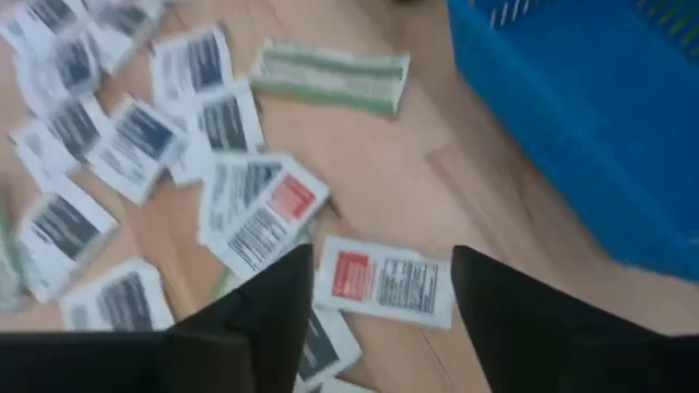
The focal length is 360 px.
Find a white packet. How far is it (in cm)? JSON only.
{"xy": [377, 280], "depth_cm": 16.6}
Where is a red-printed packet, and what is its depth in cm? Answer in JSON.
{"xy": [263, 230], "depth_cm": 17.8}
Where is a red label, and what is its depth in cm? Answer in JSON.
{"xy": [292, 200], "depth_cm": 18.1}
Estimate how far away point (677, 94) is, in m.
0.167
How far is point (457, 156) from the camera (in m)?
0.176
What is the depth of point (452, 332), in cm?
15.5
